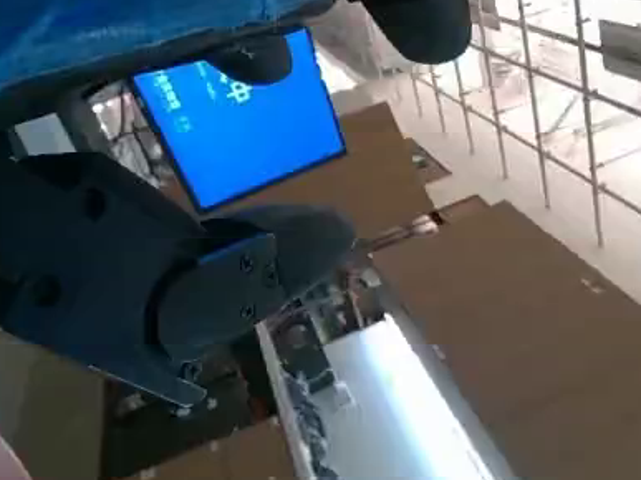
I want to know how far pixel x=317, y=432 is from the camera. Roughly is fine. It's roughly 2.9 m from the lens.
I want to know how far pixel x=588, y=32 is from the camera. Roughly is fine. It's roughly 3.7 m from the lens.
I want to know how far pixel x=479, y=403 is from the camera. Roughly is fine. It's roughly 2.6 m from the lens.
